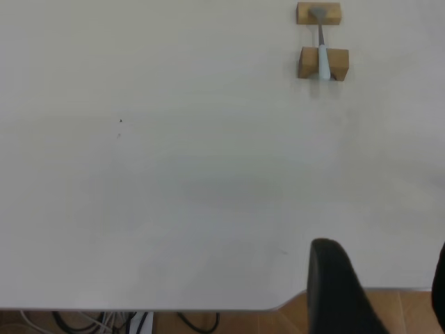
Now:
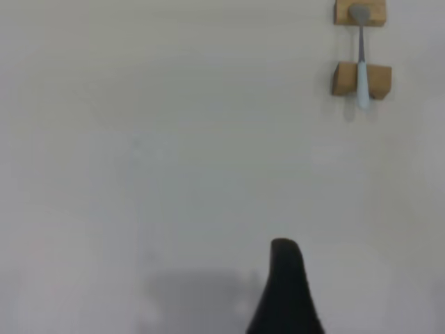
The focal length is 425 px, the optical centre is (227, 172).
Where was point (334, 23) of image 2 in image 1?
[297, 23]
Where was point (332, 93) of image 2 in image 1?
[298, 76]
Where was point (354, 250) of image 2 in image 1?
[326, 206]
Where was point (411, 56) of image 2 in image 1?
[366, 46]
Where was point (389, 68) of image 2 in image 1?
[346, 50]
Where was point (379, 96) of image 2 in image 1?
[340, 77]
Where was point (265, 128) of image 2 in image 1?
[239, 106]
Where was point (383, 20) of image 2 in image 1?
[339, 18]
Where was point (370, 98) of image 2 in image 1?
[332, 79]
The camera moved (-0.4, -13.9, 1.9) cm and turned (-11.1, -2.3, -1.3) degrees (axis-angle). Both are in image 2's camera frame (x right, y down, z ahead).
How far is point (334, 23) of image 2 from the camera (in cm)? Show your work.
In image 1: (297, 23)
Lens distortion: small
Without the rotation = (297, 23) rotated by (11.1, 2.3, 1.3) degrees = (327, -77)
Shift in y = -77 − 23 = -100 px
Pixels from centre = -77 − 172 = -249 px
Depth = (focal length × move down − pixels from centre × move ahead) / shift = (425 × (-13.9) − (-249) × 1.9) / (-100) = (-5907.5 − (-473.1)) / (-100) = -5434.4 / (-100) = 54.3 cm
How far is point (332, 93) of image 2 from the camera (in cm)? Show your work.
In image 1: (298, 76)
Lens distortion: small
Without the rotation = (298, 76) rotated by (11.1, 2.3, 1.3) degrees = (324, -15)
Shift in y = -15 − 93 = -108 px
Pixels from centre = -15 − 172 = -187 px
Depth = (focal length × move down − pixels from centre × move ahead) / shift = (425 × (-13.9) − (-187) × 1.9) / (-108) = (-5907.5 − (-355.3)) / (-108) = -5552.2 / (-108) = 51.4 cm
